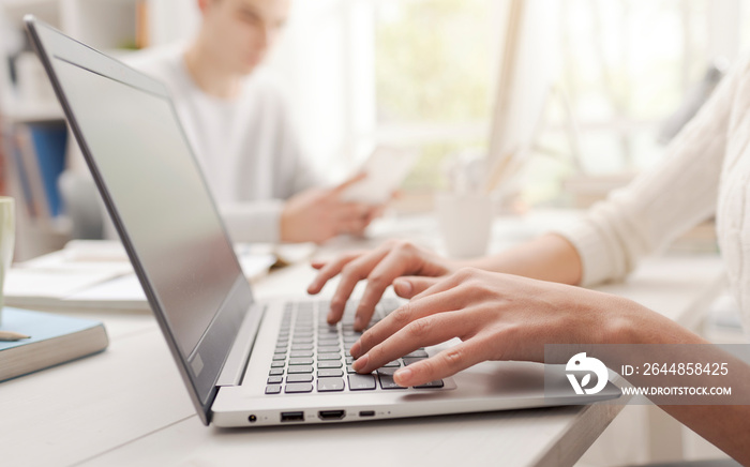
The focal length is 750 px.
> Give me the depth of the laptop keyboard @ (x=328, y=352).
19.6 inches
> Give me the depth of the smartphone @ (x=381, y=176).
42.3 inches
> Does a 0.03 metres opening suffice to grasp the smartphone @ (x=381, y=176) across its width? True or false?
false
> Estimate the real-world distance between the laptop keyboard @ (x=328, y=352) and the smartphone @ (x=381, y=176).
23.7 inches
